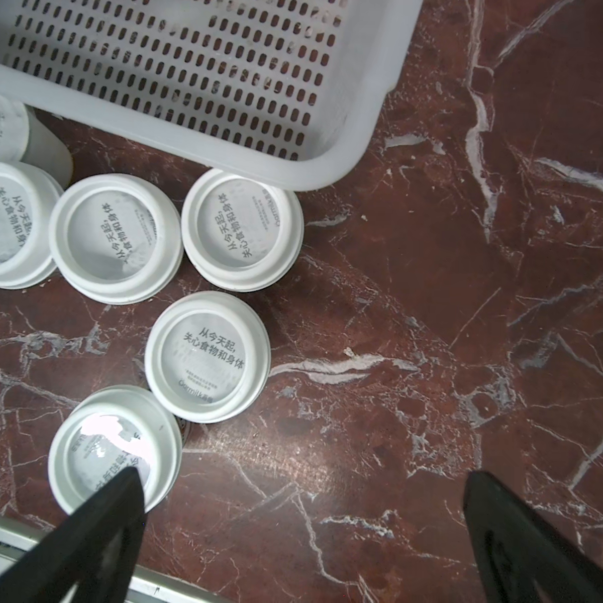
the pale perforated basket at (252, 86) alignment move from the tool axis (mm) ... left by 43 / up by 107
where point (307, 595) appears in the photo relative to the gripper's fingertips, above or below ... below
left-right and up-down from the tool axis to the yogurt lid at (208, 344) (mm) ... left by 57 / down by 26
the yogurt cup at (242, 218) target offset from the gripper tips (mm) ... left by 38 / up by 35 / forward by 140
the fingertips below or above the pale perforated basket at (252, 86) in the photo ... below
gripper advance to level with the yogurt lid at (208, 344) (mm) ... 105
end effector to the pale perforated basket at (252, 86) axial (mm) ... 249
